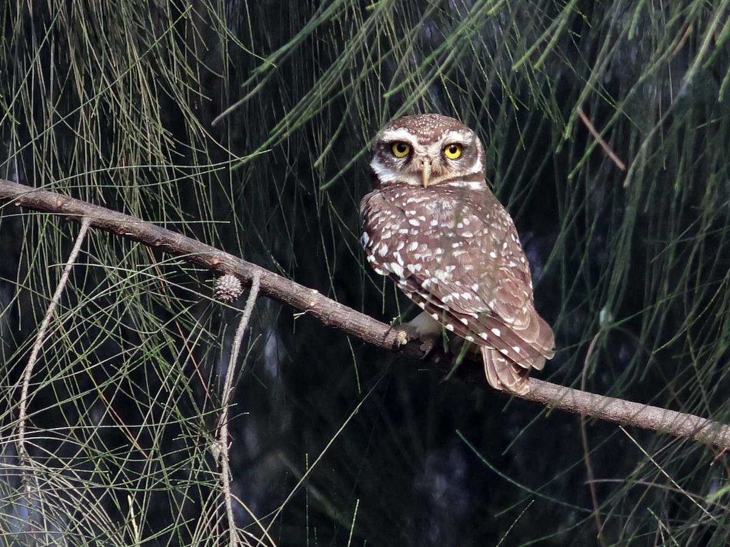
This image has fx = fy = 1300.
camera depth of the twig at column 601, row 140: 843 mm.
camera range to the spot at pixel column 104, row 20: 1200 mm.
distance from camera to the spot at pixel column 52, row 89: 1185 mm.
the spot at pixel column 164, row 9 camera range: 1210 mm.
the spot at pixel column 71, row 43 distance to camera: 1191 mm.
